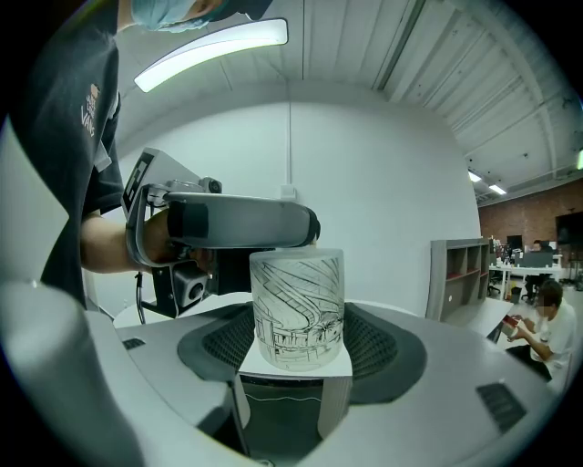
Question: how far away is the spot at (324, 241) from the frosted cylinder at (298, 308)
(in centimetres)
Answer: ~74.7 cm

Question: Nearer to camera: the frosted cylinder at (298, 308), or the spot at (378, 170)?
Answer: The frosted cylinder at (298, 308) is in front.

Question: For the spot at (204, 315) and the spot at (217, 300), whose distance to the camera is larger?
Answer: The spot at (217, 300), by depth.

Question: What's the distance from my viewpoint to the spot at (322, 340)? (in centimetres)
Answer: Approximately 8.3 cm.

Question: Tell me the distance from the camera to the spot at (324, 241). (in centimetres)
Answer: Approximately 80.5 cm.

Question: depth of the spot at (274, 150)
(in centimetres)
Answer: The spot at (274, 150) sits about 85.9 cm away.

